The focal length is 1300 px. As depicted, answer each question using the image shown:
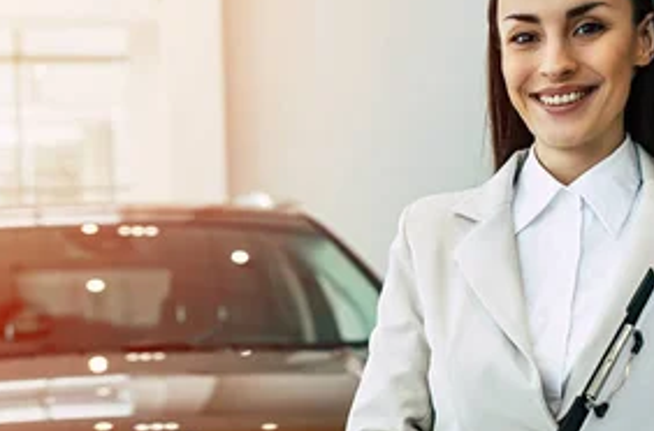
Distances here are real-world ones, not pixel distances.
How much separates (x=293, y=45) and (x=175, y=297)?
5.67m

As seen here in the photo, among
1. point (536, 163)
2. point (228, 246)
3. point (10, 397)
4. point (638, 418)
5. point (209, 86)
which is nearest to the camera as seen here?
point (638, 418)

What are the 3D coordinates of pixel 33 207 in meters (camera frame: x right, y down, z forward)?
(-0.70, -0.02, 3.10)

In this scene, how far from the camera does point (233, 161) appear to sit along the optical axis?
822 cm

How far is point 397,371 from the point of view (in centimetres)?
114

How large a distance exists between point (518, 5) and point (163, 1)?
7.27 m

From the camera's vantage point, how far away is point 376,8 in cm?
848

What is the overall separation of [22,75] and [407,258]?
10.2 meters

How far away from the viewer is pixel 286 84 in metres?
8.31

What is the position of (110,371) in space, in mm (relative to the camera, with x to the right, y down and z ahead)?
(-377, 271, 2251)

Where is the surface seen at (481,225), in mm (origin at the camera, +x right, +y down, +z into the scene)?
(133, 9, 1129)

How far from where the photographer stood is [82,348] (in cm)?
253

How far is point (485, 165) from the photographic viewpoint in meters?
1.35

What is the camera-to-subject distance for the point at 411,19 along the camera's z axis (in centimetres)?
846

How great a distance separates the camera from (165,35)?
26.7 feet

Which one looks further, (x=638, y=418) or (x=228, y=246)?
(x=228, y=246)

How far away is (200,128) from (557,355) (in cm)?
709

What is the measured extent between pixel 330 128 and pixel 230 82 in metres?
0.69

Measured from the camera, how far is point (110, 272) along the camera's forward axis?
115 inches

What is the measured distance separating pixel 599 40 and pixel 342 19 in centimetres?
741

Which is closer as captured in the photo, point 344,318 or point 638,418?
point 638,418

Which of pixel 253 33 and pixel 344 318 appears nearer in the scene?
pixel 344 318

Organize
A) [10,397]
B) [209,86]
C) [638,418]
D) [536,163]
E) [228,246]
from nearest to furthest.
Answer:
[638,418] < [536,163] < [10,397] < [228,246] < [209,86]
